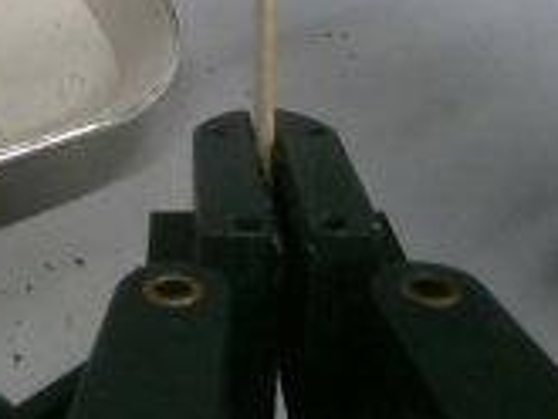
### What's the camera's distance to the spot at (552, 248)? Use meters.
0.21

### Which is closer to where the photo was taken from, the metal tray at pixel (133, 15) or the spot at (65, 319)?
spot at (65, 319)

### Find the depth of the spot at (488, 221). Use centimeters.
20

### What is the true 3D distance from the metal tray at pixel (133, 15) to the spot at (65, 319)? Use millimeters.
70

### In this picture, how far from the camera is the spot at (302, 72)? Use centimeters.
20

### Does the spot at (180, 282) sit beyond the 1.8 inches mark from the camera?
Yes

